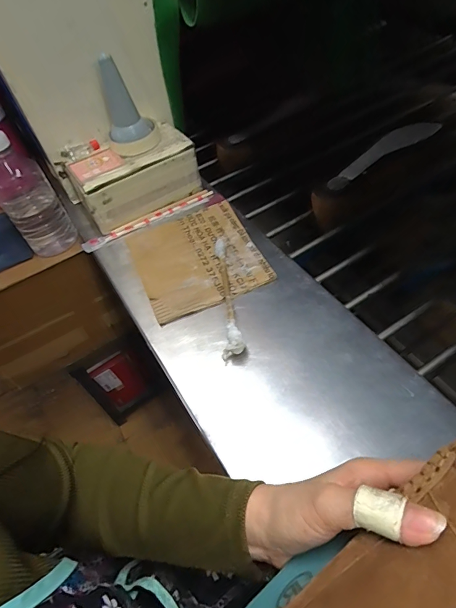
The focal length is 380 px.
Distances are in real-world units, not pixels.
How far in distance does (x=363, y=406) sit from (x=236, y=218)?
13.67 inches

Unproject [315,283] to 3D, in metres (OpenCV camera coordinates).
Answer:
(0.120, -0.027, 0.516)

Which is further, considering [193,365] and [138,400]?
[138,400]

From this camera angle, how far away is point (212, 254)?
56.3 centimetres

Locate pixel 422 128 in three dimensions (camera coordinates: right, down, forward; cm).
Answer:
(33.3, -30.0, 64.5)

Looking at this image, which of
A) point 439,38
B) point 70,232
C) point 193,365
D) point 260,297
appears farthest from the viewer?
point 439,38

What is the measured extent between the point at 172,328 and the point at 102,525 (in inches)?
9.80

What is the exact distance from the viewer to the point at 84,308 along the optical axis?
2.748 ft

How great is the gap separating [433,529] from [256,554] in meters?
0.12

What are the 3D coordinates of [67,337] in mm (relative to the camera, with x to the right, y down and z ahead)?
(-373, 78, 877)

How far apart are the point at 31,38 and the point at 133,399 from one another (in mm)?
985

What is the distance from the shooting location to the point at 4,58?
501 millimetres

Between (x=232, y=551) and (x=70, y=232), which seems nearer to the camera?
(x=232, y=551)

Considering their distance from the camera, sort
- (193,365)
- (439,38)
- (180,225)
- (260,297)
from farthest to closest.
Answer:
1. (439,38)
2. (180,225)
3. (260,297)
4. (193,365)

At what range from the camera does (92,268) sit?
2.482 ft

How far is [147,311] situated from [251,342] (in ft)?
0.49

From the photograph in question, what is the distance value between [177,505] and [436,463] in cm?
17.1

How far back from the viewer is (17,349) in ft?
2.70

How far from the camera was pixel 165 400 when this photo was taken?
4.095 ft

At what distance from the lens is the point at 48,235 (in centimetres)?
72.3

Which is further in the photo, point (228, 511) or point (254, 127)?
point (254, 127)

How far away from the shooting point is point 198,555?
26.2 cm

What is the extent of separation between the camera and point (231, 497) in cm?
25.1
